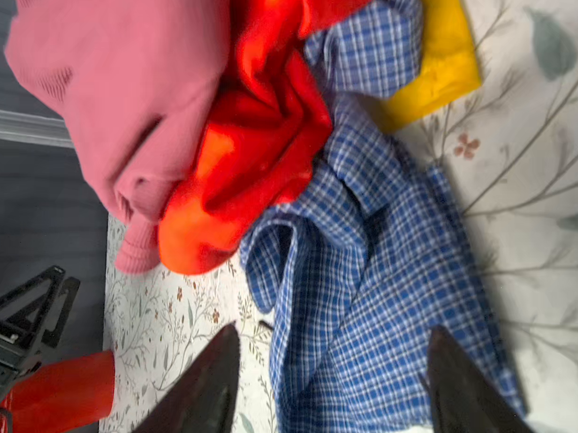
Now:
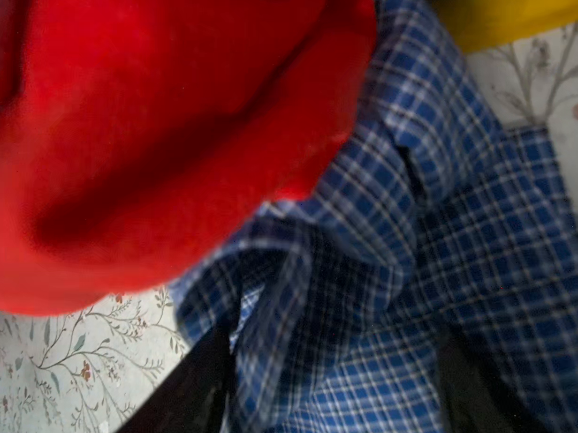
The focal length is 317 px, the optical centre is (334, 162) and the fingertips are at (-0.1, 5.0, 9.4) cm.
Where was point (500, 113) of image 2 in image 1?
[421, 157]
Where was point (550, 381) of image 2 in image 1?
[435, 304]
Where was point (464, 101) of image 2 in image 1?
[376, 154]
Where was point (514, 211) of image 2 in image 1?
[417, 212]
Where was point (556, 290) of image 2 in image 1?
[436, 253]
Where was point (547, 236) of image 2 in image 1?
[432, 224]
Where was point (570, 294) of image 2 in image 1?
[443, 254]
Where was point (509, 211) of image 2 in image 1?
[415, 213]
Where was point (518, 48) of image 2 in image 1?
[425, 120]
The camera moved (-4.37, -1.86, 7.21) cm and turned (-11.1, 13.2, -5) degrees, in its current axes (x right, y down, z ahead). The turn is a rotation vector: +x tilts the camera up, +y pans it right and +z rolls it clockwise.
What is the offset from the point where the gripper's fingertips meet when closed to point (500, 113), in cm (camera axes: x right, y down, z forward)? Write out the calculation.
Same point in image 1: (421, 157)
Lens distortion: small
Without the rotation = (421, 157) rotated by (11.1, -13.2, 5) degrees = (349, 100)
Disparity in x = 349 - 500 = -151 px
Pixels from centre = 349 - 334 = 15 px
Depth = (focal length * move right - pixels from centre * move ahead) / disparity = (317 * (-4.37) - 15 * 7.21) / (-151) = (-1385.29 - 108.15) / (-151) = -1493.44 / (-151) = 9.9 cm
Right of the camera = (x - centre x) * depth / focal length = (500 - 334) * 9.9 / 317 = 5.2 cm
Down from the camera = (y - centre y) * depth / focal length = (113 - 162) * 9.9 / 317 = -1.5 cm
From the fingertips = (right, down, depth) - fingertips = (5.2, -1.5, 9.9) - (-0.1, 5.0, 9.4) = (5.3, -6.5, 0.5) cm
Between the fingers? no
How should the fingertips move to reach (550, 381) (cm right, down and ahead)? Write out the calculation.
Same point in image 1: (435, 304)
Lens distortion: small
Without the rotation = (435, 304) rotated by (11.1, -13.2, 5) degrees = (346, 236)
Disparity in x = 346 - 550 = -204 px
Pixels from centre = 346 - 334 = 12 px
Depth = (focal length * move right - pixels from centre * move ahead) / disparity = (317 * (-4.37) - 12 * 7.21) / (-204) = (-1385.29 - 86.52) / (-204) = -1471.81 / (-204) = 7.2 cm
Right of the camera ≈ 5.0 cm
Down from the camera ≈ 4.7 cm
From the fingertips = (right, down, depth) - fingertips = (5.0, 4.7, 7.2) - (-0.1, 5.0, 9.4) = (5.1, -0.3, -2.2) cm
Between the fingers? no
